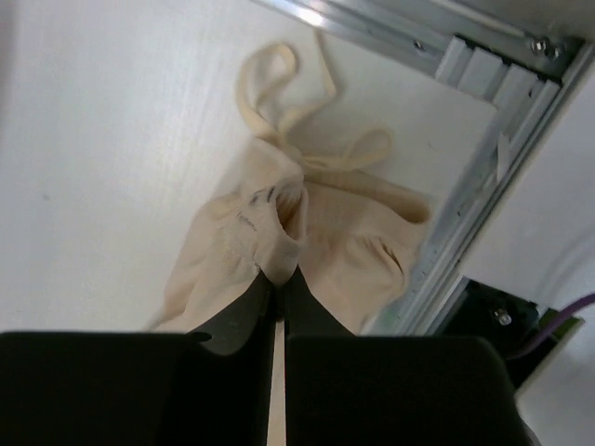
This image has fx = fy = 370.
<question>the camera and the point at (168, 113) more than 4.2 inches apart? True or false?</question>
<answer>true</answer>
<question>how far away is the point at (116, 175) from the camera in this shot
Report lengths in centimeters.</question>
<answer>28.2 centimeters</answer>
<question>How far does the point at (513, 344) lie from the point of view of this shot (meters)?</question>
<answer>0.330 meters</answer>
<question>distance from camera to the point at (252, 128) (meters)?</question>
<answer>0.266 meters</answer>
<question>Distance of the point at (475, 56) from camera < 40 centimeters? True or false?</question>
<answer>true</answer>
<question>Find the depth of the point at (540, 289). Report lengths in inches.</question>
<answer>12.1 inches</answer>
